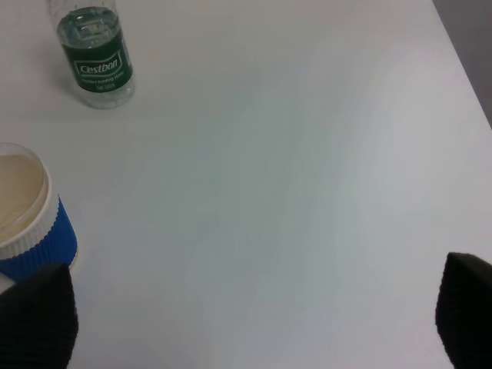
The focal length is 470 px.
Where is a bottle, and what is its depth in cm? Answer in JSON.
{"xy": [96, 56], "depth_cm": 41.3}
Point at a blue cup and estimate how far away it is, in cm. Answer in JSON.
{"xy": [31, 223], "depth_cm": 28.7}
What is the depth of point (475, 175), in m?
0.431
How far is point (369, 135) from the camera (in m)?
0.455
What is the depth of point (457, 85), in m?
0.508
